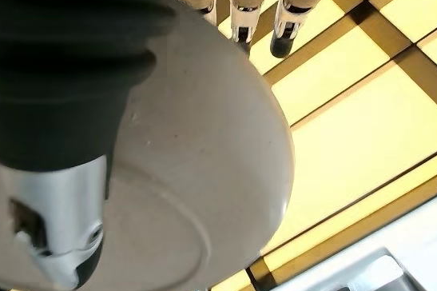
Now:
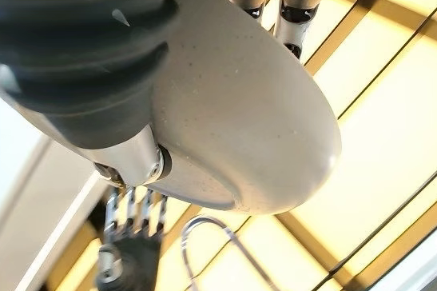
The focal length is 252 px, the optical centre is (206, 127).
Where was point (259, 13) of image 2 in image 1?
on the gripper
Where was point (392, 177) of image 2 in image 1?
[334, 186]
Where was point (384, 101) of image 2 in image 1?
[349, 112]
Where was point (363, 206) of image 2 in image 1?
[301, 206]
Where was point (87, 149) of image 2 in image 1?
on the gripper
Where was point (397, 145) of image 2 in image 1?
[347, 157]
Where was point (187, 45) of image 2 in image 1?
moved
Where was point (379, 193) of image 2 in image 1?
[319, 197]
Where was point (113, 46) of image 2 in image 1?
on the gripper
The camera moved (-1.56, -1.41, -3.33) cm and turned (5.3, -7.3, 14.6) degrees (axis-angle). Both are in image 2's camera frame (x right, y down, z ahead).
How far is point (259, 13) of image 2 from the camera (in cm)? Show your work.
Match in image 1: it moves with the camera, so can't triangulate
Depth ≈ 10.8 cm
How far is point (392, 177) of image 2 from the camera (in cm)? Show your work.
Match in image 1: (334, 186)
Lens distortion: small
Without the rotation = (334, 186) rotated by (-5.3, 7.3, -14.6) degrees = (396, 174)
Shift in x = 396 - 392 = 4 px, too small to triangulate
Depth ≈ 56.2 cm
